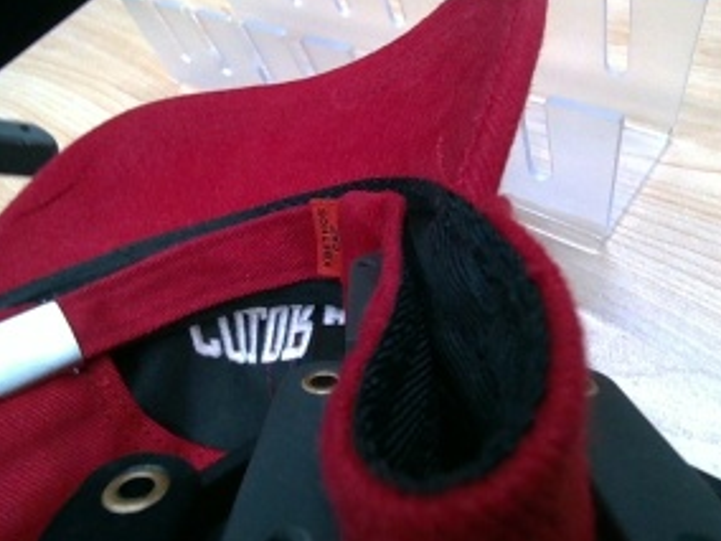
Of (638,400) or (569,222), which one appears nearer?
(638,400)

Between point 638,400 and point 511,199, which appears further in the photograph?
point 511,199

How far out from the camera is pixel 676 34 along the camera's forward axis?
205 mm

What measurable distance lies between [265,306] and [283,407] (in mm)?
98

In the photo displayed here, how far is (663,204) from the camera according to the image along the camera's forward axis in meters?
0.223

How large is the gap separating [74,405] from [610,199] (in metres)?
0.192

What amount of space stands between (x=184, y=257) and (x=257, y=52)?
0.155 metres

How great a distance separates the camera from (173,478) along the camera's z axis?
2.41 inches

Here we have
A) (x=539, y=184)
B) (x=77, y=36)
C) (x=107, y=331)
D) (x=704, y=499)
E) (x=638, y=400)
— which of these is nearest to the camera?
(x=704, y=499)

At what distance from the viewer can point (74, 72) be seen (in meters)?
0.419

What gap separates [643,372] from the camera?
18.9 cm

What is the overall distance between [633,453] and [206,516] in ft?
0.163

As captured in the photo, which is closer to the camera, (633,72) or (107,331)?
(107,331)

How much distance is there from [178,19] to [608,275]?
10.15 inches

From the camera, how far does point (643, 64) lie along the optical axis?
0.223 m

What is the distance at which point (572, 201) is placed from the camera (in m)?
0.214

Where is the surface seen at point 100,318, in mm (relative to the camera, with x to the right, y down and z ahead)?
(-78, 15, 165)

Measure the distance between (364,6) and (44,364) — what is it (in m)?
0.245

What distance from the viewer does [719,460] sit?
6.65 inches

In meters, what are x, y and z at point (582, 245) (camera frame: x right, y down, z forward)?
(0.091, -0.010, 0.222)

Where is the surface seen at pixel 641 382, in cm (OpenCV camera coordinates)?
(9.8, 3.9, 18.8)

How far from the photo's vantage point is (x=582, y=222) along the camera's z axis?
220 mm

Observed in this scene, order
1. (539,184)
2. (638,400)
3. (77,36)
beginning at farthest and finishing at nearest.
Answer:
(77,36), (539,184), (638,400)
